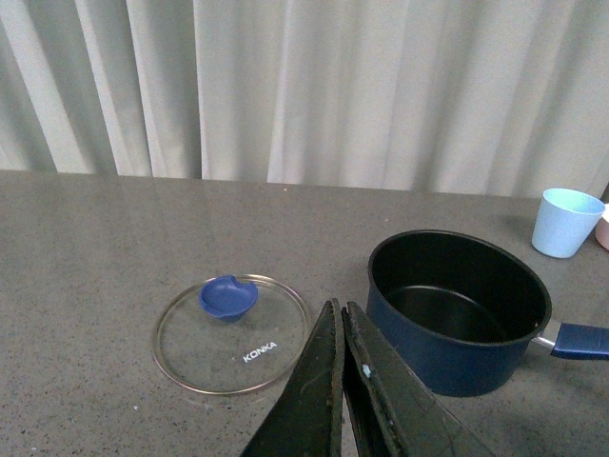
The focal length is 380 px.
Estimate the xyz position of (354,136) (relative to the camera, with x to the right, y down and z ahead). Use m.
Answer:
(0.091, -0.174, 0.676)

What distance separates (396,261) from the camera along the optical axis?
1.443 feet

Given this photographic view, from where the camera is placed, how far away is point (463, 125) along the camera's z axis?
644mm

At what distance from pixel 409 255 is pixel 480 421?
0.183 meters

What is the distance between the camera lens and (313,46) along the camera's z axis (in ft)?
1.995

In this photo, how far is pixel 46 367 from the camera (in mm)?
366

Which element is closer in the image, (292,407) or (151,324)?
(292,407)

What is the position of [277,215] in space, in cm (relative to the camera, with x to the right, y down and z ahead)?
(-4.4, -3.1, 63.5)

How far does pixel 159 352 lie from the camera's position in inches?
14.96

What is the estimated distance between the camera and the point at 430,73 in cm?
60.4

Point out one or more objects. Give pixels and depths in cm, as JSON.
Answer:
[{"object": "pale curtain", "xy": [380, 85], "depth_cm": 61.5}]

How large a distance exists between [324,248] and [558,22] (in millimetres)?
494

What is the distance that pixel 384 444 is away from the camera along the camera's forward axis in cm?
6.5

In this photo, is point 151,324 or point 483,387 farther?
point 151,324

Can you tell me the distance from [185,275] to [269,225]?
167 millimetres

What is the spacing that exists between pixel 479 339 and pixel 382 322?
0.129 meters

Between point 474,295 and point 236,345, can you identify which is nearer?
point 236,345

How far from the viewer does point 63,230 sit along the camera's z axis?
22.97 inches
